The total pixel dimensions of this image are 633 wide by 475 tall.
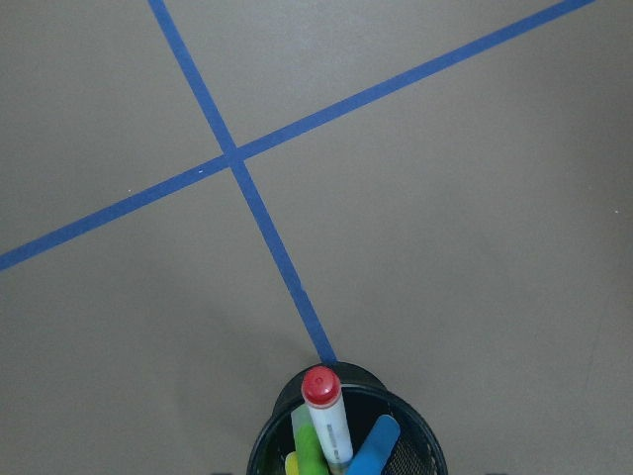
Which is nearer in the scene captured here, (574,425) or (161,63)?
(574,425)

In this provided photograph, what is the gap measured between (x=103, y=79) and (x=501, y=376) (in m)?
0.34

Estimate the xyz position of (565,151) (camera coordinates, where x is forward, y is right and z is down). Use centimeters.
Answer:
(32.7, 17.8, -6.0)

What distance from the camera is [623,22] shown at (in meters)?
0.34

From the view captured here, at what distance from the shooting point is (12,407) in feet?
0.96

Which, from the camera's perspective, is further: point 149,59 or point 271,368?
point 149,59

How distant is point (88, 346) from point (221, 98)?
7.53 inches

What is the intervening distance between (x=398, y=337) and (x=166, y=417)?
15.9cm

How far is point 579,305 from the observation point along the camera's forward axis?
0.31 metres

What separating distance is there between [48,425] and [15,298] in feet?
0.28

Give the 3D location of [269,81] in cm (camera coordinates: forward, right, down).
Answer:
(32.8, -3.4, -11.1)

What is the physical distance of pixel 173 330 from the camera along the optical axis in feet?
0.99

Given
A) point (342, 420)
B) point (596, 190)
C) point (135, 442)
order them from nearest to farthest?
point (342, 420), point (135, 442), point (596, 190)

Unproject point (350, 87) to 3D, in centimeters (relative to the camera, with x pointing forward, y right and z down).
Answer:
(32.9, 2.4, -10.7)

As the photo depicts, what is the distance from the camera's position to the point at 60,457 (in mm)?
289

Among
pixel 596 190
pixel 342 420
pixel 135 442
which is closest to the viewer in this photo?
pixel 342 420

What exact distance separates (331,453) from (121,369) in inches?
6.17

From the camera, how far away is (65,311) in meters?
0.30

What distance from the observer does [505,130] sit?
328mm

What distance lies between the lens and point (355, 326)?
0.31 meters

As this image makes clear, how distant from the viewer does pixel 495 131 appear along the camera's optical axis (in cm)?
32.8

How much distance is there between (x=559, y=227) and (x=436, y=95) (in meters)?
0.13
